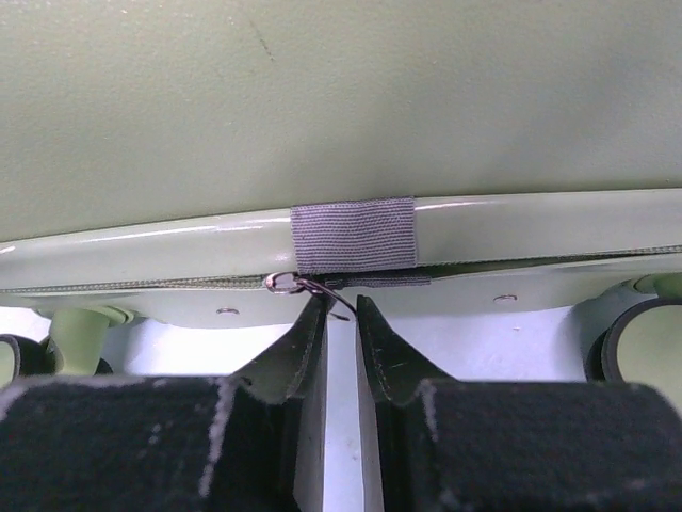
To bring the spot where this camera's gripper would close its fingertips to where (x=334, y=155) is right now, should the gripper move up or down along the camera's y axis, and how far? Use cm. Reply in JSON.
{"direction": "up", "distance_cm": 3.8}

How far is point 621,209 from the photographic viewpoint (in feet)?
0.346

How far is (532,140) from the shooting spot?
8.9 cm

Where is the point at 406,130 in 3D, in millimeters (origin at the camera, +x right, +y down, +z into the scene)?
(13, -25, 86)

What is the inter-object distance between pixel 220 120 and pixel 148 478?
6.9 centimetres

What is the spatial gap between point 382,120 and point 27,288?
0.121 m

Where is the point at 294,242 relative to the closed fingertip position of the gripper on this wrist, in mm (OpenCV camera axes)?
(-11, -19, -40)

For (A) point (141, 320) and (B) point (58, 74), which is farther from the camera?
(A) point (141, 320)

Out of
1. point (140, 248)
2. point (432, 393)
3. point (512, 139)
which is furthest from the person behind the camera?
point (140, 248)

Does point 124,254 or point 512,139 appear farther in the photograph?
point 124,254

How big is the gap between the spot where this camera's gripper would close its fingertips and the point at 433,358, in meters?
0.091

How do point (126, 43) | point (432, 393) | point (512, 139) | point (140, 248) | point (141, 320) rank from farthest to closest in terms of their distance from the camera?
point (141, 320), point (140, 248), point (512, 139), point (126, 43), point (432, 393)

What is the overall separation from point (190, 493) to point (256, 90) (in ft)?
0.218

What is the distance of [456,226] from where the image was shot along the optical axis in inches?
4.23

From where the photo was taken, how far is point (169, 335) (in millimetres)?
241

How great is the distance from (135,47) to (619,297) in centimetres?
24.7

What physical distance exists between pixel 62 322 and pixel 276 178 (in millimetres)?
157

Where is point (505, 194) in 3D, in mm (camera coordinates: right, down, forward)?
(41, -15, 105)

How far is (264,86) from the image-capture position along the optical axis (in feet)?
0.249

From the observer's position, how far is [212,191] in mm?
102

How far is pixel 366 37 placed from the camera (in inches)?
2.68

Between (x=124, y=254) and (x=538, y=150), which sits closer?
(x=538, y=150)

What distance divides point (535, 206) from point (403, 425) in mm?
80

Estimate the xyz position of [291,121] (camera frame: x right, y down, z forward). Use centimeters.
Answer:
(-1.0, -2.6, 8.3)

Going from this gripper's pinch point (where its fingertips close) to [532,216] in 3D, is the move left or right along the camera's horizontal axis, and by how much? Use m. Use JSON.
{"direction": "right", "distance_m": 0.050}

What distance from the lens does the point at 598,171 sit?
9.9cm

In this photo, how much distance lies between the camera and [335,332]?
0.755 ft
